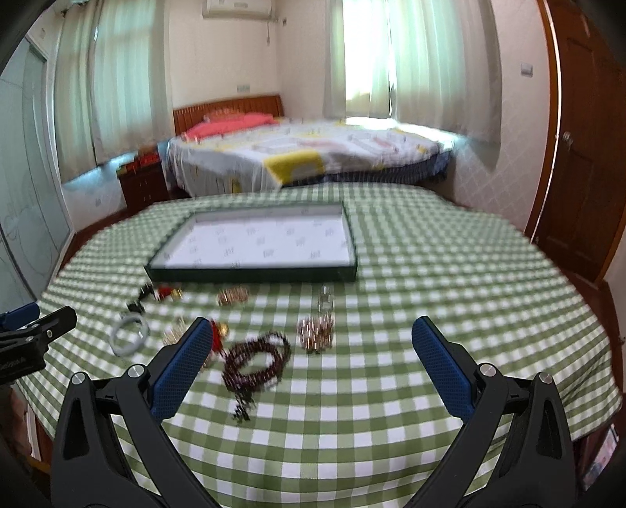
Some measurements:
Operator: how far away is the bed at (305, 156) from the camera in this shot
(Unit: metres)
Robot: approximately 0.762 metres
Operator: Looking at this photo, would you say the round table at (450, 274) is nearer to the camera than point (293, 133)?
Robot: yes
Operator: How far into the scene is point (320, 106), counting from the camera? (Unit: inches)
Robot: approximately 87.6 inches
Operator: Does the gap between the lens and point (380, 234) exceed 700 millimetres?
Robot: no
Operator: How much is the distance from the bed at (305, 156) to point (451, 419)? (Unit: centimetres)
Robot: approximately 78.5 centimetres
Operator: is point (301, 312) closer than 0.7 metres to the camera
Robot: yes
